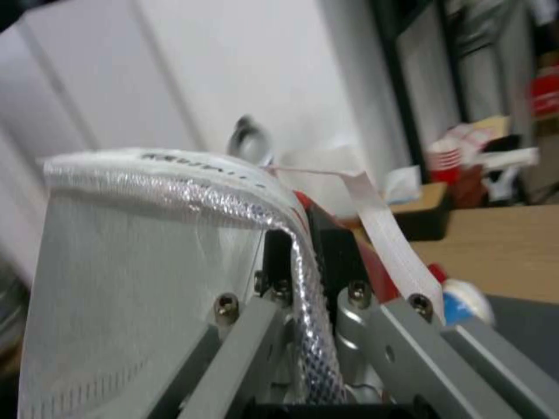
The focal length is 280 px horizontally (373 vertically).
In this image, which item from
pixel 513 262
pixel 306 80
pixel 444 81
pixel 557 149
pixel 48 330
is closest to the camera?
pixel 48 330

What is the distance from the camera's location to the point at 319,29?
74.3 centimetres

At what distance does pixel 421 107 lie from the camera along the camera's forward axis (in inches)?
41.01

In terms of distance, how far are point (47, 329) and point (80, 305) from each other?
18 mm

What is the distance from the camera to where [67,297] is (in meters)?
0.169

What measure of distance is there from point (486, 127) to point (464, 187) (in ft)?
1.171

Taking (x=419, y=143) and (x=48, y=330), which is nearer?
(x=48, y=330)

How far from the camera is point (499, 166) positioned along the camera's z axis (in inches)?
39.37

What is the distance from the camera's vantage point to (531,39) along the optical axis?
1.982m

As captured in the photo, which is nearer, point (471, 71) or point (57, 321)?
point (57, 321)

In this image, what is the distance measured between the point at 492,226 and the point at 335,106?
0.453m

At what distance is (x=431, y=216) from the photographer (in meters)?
0.693

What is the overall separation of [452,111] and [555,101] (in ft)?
3.899

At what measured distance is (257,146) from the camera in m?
0.745

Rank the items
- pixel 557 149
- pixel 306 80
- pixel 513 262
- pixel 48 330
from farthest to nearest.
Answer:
pixel 557 149, pixel 306 80, pixel 513 262, pixel 48 330

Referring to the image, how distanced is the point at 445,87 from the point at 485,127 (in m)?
0.204

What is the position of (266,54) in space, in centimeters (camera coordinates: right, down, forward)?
(-4.0, -37.6, 88.4)

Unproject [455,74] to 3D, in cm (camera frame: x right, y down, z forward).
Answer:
(77.2, -45.8, 122.5)

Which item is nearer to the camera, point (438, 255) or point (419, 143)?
point (438, 255)

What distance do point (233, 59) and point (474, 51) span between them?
1.252 m

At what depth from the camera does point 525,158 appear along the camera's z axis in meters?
0.979

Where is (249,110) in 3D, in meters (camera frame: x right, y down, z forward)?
(-0.112, -0.282, 1.037)

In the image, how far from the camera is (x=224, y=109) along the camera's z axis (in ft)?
3.701
